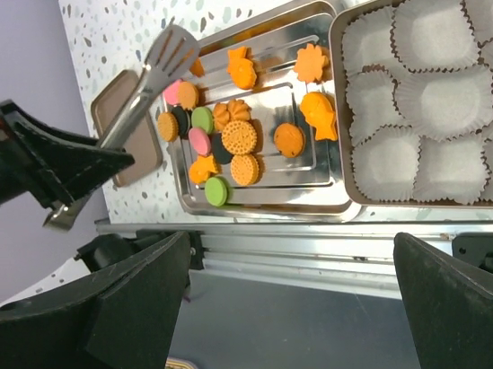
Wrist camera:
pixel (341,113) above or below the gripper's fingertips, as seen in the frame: above
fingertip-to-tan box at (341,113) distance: 23.2cm
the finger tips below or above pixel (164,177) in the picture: below
